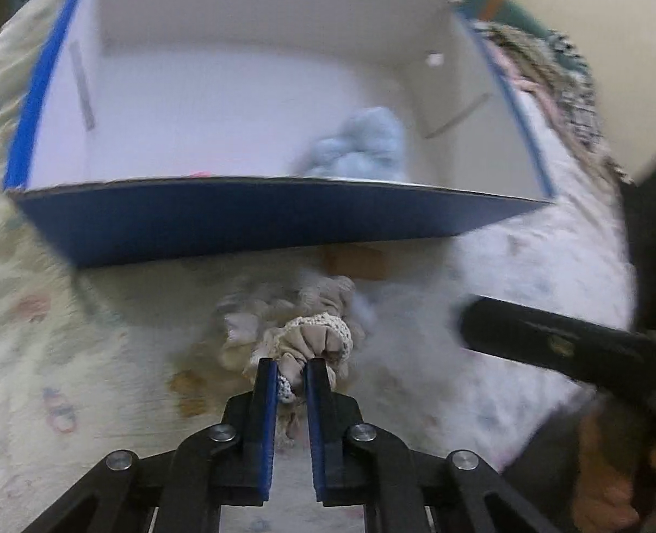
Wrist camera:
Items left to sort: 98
The pastel-printed quilt seen at (x=22, y=344): more than 100 millimetres from the lens or not? Write 1 for yes and 0 for no. 1
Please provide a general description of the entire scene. A black gripper with two jaws reaches in from the bottom towards a bunched beige fabric item with lacy trim. Behind it, an open blue and white box holding a soft light-blue item rests on a pale patterned cloth. More folded fabric is visible at the upper right, and part of a person's hand appears at the lower right.
What's the length of the vector from the pastel-printed quilt seen at (x=22, y=344) to the blue box seen at (x=239, y=230)? 151 millimetres.
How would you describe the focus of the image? Soft and somewhat blurry.
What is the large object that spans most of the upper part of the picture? It is an open box with a blue exterior and a white interior.
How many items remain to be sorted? There are 98 items left to sort.
